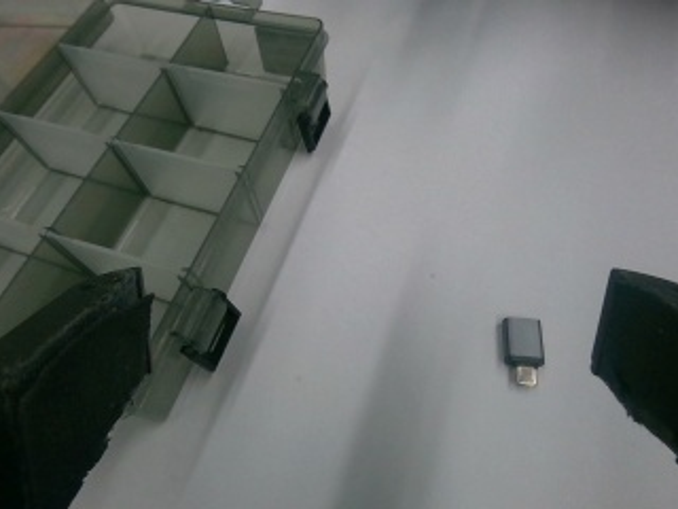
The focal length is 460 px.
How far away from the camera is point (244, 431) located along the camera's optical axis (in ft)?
0.59

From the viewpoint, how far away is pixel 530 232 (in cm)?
21.4

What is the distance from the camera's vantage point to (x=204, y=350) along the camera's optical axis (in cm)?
17.1

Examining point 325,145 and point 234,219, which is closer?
point 234,219

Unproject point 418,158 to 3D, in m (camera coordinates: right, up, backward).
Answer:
(0.041, 0.049, -0.237)

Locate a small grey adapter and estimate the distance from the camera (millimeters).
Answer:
(522, 350), 182 millimeters

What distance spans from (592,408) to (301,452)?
0.11 metres

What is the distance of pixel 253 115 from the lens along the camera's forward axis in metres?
0.23

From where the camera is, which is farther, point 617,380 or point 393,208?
point 393,208

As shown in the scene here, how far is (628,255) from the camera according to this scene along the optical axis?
0.678ft

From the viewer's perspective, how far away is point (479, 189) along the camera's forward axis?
8.90 inches

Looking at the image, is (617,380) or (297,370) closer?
(617,380)

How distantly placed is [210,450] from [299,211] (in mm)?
113

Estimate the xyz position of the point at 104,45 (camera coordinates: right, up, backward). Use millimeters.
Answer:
(-134, 120, -260)

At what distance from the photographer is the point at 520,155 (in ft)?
0.77

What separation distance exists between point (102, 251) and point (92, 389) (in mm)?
117

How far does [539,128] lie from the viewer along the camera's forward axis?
0.793 feet

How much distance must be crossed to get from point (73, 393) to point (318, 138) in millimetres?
193
